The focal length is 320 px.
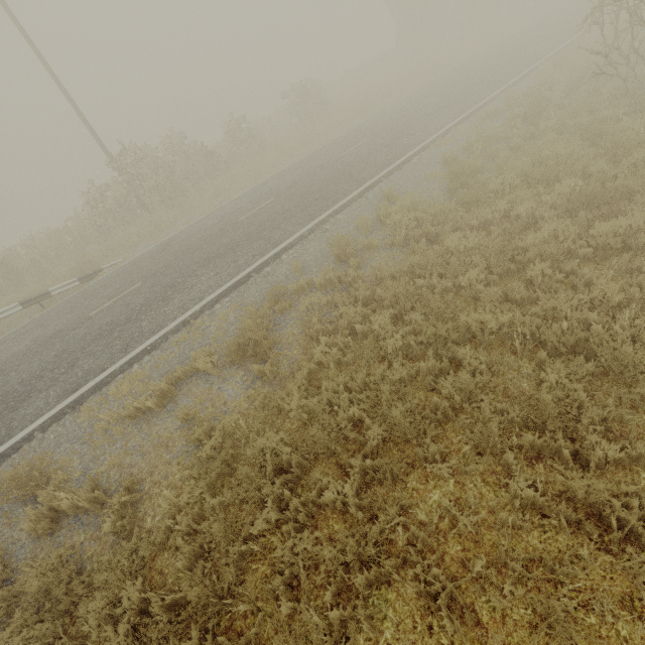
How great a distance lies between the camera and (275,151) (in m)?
20.2

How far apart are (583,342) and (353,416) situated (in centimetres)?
321

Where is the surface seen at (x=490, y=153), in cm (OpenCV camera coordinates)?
(491, -494, 944)

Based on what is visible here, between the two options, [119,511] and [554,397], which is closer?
[554,397]

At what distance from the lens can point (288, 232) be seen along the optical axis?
32.8 ft

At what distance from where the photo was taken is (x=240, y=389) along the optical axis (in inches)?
230

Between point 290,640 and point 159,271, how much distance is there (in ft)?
34.2

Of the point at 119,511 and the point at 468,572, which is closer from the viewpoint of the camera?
the point at 468,572

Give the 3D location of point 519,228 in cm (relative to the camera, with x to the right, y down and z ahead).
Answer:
(386, -185, 632)

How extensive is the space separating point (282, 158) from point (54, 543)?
19559 mm

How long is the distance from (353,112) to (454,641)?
82.2ft

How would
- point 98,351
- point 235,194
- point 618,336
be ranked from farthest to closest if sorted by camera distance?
point 235,194 → point 98,351 → point 618,336

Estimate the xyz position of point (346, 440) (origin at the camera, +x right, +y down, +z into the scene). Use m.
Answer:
(0.34, 1.69, 4.60)

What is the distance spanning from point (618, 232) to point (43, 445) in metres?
11.2

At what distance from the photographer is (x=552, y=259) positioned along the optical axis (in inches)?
219

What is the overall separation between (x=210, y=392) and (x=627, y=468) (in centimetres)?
589

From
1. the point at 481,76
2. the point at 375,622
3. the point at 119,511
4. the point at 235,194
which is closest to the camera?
the point at 375,622

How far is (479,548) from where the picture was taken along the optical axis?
325cm

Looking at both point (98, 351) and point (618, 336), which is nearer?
point (618, 336)

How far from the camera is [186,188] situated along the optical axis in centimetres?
1981

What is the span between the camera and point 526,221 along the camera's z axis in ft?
22.2

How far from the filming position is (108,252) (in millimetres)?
15406

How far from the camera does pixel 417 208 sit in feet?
27.3
